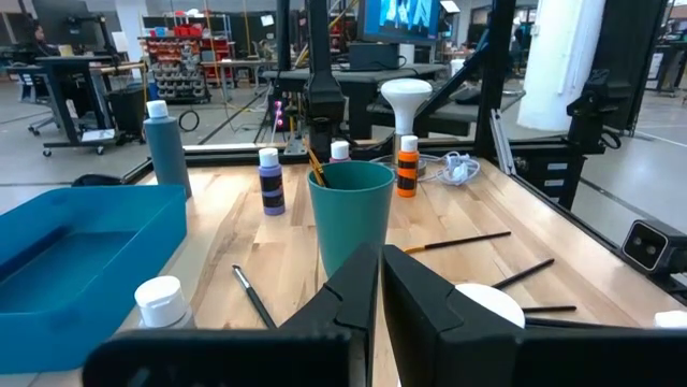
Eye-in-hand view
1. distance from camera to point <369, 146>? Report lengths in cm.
Around 81 cm.
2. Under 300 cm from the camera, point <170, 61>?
No.
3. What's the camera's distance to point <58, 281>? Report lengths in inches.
Around 16 in.
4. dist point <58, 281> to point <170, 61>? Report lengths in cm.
Around 443 cm.
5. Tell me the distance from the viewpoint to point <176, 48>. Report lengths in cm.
Around 406 cm.
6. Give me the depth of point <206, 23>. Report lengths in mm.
Around 4061 mm.
